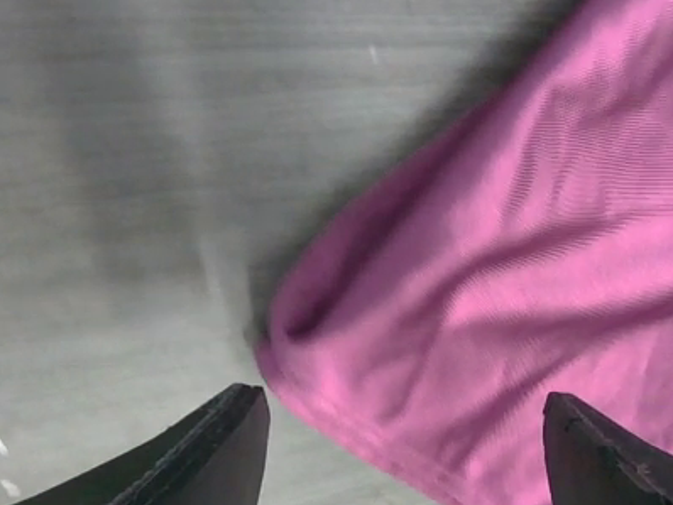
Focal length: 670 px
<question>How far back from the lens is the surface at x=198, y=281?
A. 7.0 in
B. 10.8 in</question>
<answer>A.</answer>
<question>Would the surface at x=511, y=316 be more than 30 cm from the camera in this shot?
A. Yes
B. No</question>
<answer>B.</answer>
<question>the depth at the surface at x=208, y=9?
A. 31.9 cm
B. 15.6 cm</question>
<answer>B.</answer>
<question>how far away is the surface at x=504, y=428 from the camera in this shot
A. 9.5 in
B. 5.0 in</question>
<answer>A.</answer>
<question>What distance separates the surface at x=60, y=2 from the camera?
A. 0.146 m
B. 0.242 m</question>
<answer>A.</answer>
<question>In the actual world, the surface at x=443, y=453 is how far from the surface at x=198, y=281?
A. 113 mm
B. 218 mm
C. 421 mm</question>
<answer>A.</answer>
